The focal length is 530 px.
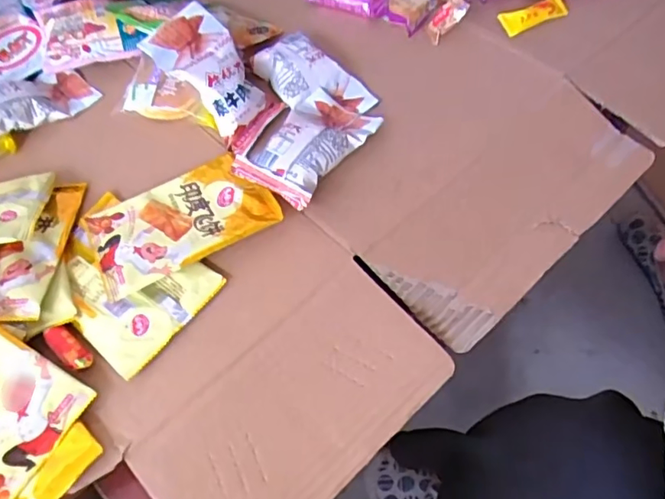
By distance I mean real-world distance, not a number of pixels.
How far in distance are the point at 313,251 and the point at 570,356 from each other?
61.8 centimetres

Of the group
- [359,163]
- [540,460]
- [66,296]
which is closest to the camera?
[540,460]

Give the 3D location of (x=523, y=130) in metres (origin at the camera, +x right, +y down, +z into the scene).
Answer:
(0.177, -0.111, 0.496)

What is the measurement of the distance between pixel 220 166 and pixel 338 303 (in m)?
0.175

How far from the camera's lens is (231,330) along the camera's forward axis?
1.309 feet

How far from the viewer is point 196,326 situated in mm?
399

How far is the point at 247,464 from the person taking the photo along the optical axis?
36.7 centimetres

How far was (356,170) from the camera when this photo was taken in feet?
1.515

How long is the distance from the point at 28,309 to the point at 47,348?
3.4 centimetres

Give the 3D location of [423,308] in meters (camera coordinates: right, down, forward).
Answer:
(0.072, 0.046, 0.423)

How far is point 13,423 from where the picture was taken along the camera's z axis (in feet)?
1.168

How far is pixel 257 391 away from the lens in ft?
1.271

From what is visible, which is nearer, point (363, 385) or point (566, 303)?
point (363, 385)

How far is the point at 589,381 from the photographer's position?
0.848 metres

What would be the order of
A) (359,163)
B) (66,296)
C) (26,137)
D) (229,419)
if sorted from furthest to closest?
(26,137) → (359,163) → (66,296) → (229,419)

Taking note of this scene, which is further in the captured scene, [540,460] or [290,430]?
[290,430]

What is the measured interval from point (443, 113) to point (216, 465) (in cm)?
36.1

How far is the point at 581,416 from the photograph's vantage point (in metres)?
0.367

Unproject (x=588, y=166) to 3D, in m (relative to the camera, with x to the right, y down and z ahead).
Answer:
(0.231, -0.075, 0.487)

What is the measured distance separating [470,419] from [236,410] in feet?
1.789

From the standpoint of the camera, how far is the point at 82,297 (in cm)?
41.6

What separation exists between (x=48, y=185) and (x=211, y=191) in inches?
5.93

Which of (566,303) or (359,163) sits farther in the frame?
(566,303)
